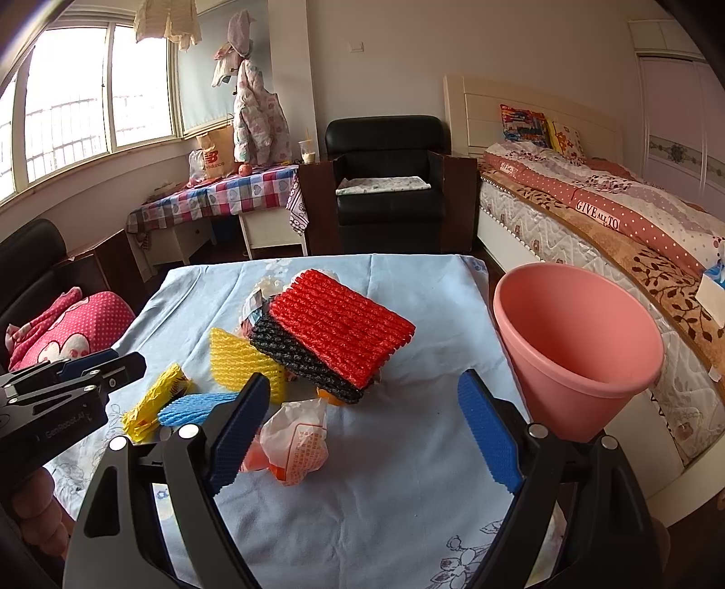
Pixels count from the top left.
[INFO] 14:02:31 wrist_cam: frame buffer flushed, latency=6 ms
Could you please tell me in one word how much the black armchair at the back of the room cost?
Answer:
Unknown
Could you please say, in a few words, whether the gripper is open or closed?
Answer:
The gripper is open.
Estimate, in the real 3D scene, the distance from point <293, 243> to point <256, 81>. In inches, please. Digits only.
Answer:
44.7
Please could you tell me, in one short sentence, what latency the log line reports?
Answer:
The reported latency is 6 ms.
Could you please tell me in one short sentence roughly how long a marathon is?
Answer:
A marathon is about 42.2 kilometres long.
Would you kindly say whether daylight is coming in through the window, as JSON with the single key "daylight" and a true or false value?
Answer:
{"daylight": true}
